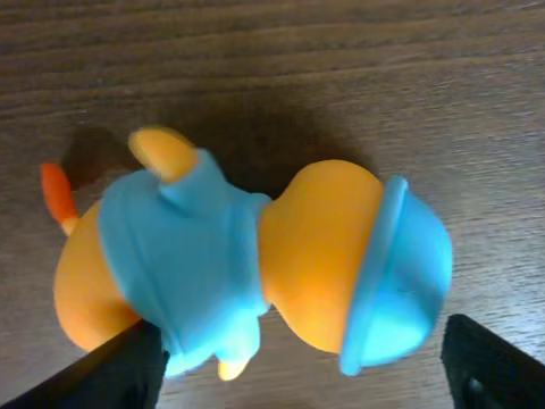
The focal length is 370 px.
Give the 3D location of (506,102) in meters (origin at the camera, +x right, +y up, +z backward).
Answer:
(0.078, 0.034, -0.115)

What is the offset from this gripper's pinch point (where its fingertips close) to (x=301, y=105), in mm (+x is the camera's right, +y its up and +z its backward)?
(1, 67, -26)

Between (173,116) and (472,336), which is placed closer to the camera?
(472,336)

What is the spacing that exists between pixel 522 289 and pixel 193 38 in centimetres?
14.6

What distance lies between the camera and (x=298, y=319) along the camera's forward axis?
0.089 metres

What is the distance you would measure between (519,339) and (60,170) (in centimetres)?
17.9

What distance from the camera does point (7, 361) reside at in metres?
0.155

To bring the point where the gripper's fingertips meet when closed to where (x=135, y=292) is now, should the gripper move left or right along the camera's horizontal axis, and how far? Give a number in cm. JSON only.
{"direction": "left", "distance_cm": 4.0}

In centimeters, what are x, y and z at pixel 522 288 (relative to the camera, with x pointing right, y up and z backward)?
(9.4, -3.2, -13.0)

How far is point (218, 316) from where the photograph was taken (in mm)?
92

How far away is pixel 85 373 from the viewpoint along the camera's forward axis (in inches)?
2.69

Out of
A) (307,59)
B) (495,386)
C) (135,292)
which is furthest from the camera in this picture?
(307,59)

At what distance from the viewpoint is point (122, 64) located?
4.83 inches

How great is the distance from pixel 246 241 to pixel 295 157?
0.141 ft

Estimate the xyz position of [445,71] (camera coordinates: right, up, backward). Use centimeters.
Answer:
(5.6, 4.3, -11.5)

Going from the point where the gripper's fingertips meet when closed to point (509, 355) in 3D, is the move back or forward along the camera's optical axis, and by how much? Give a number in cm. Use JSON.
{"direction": "back", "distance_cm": 2.9}

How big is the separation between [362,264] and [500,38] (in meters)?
0.090

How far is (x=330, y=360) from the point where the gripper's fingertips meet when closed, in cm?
5.8

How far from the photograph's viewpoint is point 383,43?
114 mm

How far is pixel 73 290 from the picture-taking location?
0.307 ft

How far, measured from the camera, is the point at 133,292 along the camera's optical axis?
0.291 feet

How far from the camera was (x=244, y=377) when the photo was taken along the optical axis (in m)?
0.148

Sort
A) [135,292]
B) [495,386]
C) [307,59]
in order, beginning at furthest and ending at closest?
[307,59] → [135,292] → [495,386]

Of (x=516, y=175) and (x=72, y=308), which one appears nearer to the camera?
(x=72, y=308)

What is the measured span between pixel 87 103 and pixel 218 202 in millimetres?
65

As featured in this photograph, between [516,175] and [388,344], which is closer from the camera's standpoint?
[388,344]

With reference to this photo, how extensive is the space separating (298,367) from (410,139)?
0.097 metres
